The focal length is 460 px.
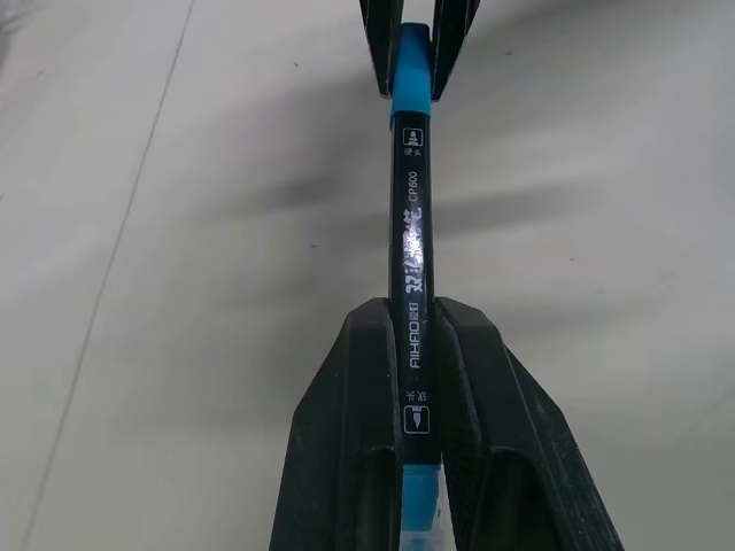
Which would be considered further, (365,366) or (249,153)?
(249,153)

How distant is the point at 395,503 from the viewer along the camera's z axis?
6.1 cm

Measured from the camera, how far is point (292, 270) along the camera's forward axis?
7.11 inches

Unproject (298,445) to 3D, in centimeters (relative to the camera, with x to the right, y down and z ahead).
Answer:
(-1.0, 2.3, 6.2)

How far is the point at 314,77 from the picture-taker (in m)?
0.233

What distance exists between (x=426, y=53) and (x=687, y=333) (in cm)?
10.6

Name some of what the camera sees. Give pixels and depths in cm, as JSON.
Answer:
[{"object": "marker", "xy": [410, 219], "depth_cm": 10.0}]

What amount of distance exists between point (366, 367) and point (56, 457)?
0.581 ft

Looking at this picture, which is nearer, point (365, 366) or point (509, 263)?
point (365, 366)

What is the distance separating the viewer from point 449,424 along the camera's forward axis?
73 mm

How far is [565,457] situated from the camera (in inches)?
2.38

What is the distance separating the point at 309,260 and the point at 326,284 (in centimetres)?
1.5

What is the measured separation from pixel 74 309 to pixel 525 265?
20.5cm

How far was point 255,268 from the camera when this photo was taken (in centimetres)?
18.7

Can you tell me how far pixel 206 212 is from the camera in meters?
0.214

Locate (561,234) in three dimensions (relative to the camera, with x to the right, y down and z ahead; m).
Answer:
(0.065, -0.014, 0.153)

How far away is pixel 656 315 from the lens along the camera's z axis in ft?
0.434

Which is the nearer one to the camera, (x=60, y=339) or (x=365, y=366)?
(x=365, y=366)
